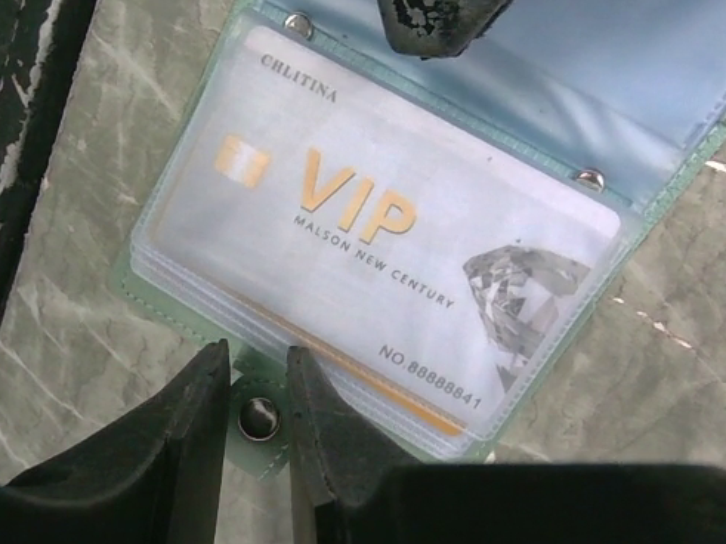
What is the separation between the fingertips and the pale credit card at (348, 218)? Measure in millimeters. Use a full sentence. The pale credit card at (348, 218) sits 39mm from the gripper's fingertips.
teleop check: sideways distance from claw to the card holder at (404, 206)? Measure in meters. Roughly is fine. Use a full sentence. The lateral offset of the card holder at (404, 206) from the gripper fingertips is 0.03m to the right.
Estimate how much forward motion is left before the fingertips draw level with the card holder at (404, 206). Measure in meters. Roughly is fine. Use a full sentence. The forward distance from the fingertips along the tool axis to the card holder at (404, 206) is 0.02m.
